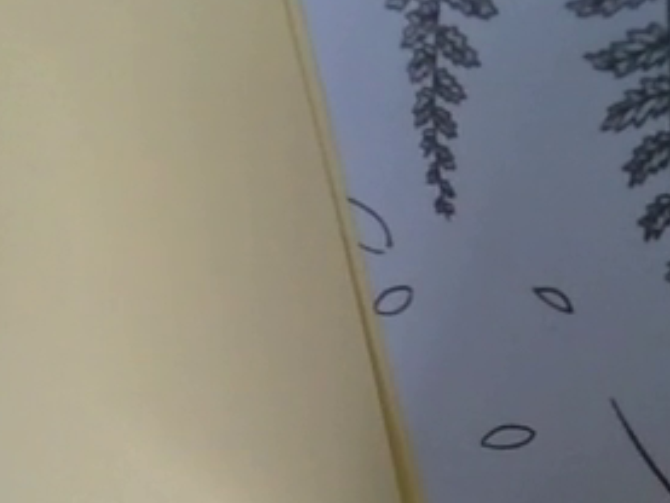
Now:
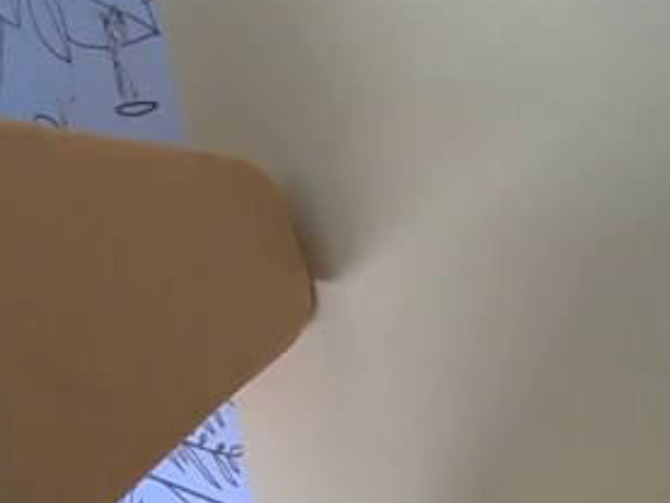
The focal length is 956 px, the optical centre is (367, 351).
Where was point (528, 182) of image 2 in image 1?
out of view
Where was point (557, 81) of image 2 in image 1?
out of view
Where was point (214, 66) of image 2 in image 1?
out of view
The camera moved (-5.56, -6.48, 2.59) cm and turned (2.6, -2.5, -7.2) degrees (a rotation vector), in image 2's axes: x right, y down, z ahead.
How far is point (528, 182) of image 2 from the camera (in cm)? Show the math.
Match in image 1: out of view, so can't triangulate
Estimated depth ≈ 7.2 cm
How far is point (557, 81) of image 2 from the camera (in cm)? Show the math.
Match in image 1: out of view, so can't triangulate
Estimated depth ≈ 6.8 cm
